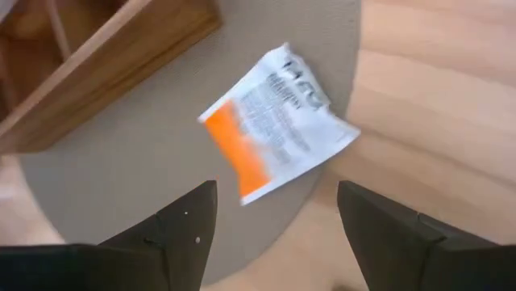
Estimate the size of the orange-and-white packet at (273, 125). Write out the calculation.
True size ≈ 6.7 cm
Edge pixels: (231, 160), (320, 88)
Size in pixels = √((320 − 231)² + (160 − 88)²) = 114 px
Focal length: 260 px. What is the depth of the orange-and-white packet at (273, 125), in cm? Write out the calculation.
Distance from the camera = focal length × true size / size in pixels = 260 × 6.7 / 114 = 15.3 cm
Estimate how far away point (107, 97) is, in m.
0.20
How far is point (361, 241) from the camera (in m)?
0.09
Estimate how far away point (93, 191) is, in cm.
23.0
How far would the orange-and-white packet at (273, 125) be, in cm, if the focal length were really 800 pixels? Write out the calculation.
Distance from the camera = focal length × true size / size in pixels = 800 × 6.7 / 114 = 47.0 cm
